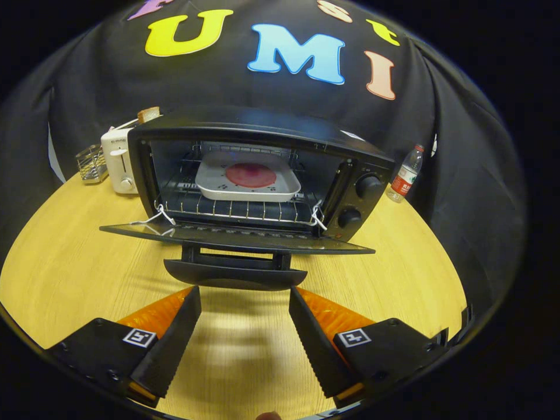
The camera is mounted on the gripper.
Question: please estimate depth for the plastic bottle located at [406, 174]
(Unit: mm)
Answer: 439 mm

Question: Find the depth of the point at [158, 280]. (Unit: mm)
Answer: 180 mm

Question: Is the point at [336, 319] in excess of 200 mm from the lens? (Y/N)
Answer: N

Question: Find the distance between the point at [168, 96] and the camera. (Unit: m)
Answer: 0.445 m

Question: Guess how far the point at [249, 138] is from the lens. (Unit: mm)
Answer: 143 mm

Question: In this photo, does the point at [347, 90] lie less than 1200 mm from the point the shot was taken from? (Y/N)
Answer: Y

